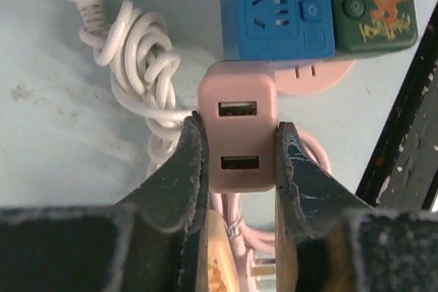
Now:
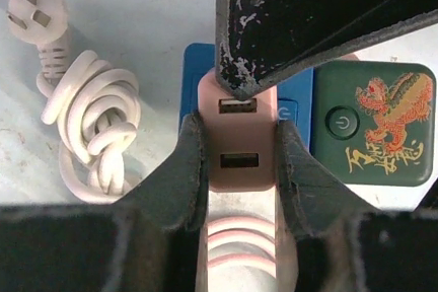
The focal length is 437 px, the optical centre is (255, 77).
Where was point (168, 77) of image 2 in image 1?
[189, 20]
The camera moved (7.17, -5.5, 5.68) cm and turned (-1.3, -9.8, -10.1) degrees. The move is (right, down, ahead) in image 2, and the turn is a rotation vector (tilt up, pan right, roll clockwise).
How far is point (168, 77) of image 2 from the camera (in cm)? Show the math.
In image 1: (189, 20)
Lens distortion: small
Corrected for the turn = (189, 20) rotated by (1.3, 9.8, 10.1) degrees = (276, 6)
Shift in x = 276 - 168 = 108 px
Pixels from centre = 276 - 255 = 21 px
Depth = (focal length · move right - pixels from centre · move ahead) / shift = (437 · 7.17 - 21 · 5.68) / 108 = (3133.29 - 119.28) / 108 = 3014.01 / 108 = 27.9 cm
